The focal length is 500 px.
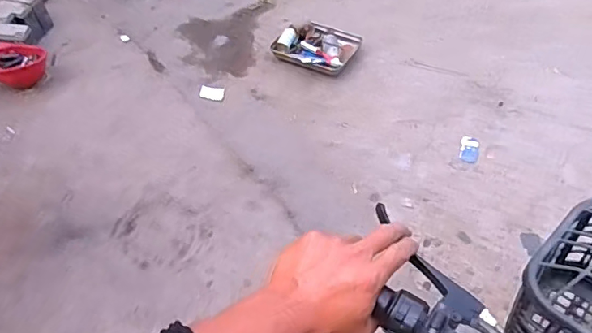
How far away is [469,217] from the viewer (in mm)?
1629

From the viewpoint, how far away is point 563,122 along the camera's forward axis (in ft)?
6.074

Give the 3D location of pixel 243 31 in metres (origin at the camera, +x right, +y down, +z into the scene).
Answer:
(-0.230, -0.592, 2.191)

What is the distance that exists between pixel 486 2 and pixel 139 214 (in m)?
1.853

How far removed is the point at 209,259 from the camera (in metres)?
1.526

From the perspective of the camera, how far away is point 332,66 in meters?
2.003

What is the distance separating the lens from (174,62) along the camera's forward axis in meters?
2.081

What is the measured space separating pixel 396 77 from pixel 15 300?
1.541 meters

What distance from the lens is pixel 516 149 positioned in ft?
5.853

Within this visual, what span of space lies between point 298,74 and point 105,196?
0.889 m

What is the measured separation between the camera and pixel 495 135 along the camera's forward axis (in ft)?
5.959

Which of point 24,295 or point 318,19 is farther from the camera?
point 318,19

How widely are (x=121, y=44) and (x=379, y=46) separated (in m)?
1.098

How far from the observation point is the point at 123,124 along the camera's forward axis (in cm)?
186.9

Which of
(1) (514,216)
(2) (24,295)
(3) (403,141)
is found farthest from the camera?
(3) (403,141)

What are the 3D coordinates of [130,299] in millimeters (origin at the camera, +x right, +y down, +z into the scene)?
(-484, 387, 1457)

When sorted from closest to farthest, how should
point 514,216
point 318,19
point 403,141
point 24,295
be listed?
point 24,295 < point 514,216 < point 403,141 < point 318,19

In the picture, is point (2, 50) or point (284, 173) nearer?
point (284, 173)

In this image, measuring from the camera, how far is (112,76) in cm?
202.8

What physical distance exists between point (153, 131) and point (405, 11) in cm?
127.7

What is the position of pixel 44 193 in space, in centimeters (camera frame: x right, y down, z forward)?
(-83.0, 9.0, 164.7)

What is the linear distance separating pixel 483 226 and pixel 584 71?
0.884 meters
